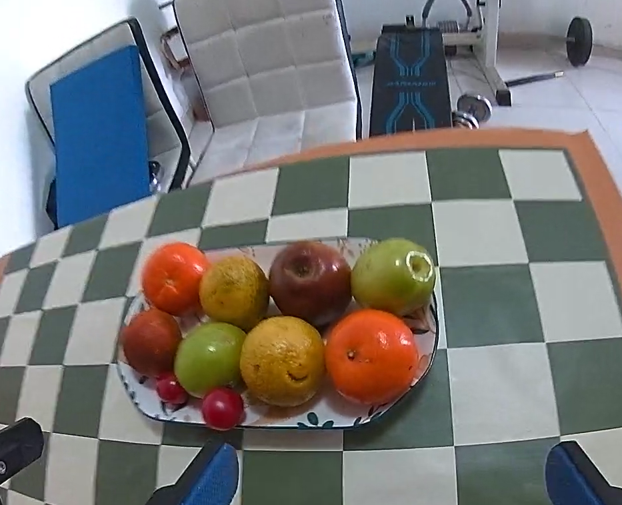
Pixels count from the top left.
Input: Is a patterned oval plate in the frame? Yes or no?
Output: yes
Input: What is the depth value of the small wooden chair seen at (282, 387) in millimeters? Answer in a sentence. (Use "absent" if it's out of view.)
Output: absent
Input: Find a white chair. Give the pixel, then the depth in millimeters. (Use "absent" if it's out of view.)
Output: (267, 58), 955 millimeters
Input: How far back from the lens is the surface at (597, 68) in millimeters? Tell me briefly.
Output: 1661 millimeters, roughly.
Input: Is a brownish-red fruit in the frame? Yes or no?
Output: yes
